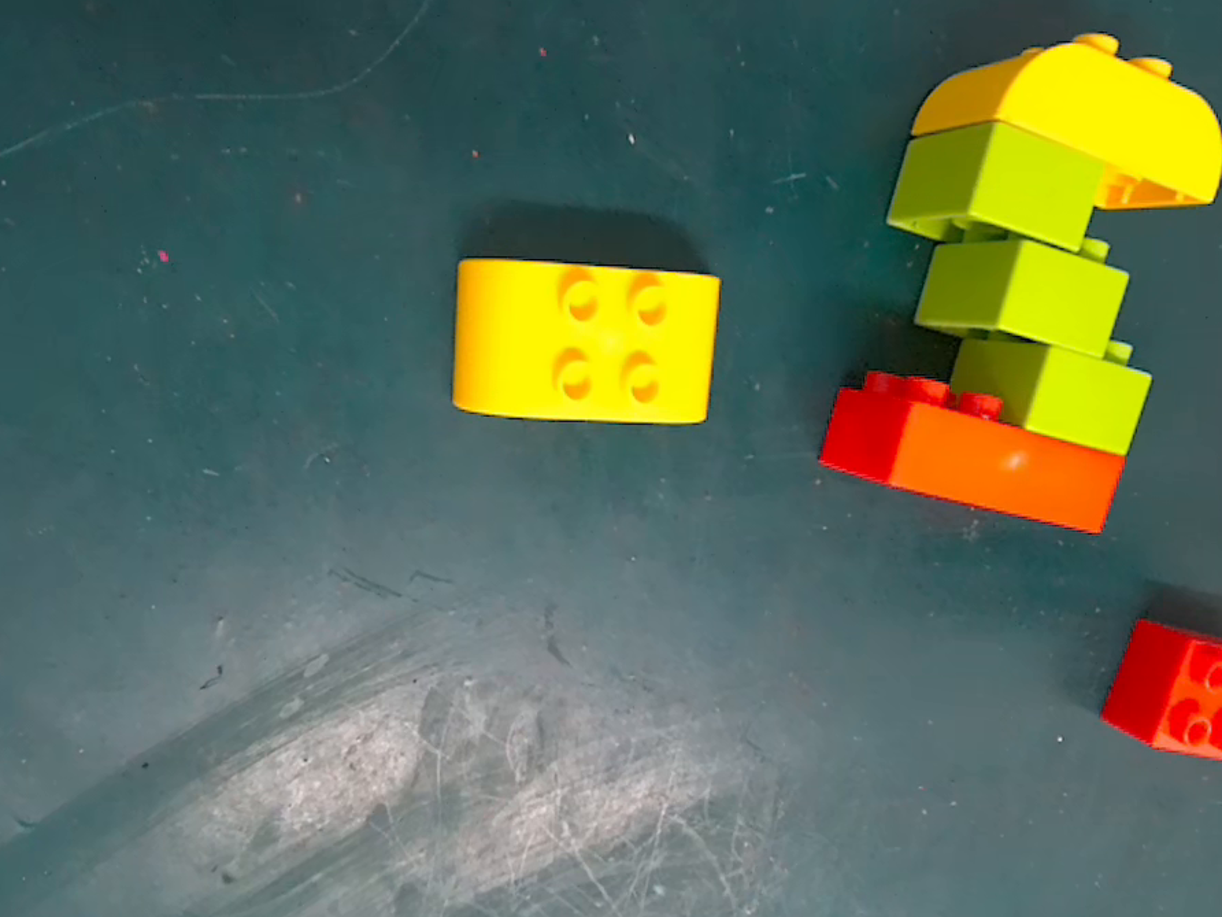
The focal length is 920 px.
How far off is the yellow rounded brick located at (576, 346) from whoever took this picture?
(a) 8 inches
(b) 5 inches
a
Report the longest visible dimension of the yellow rounded brick located at (576, 346).
2 inches.
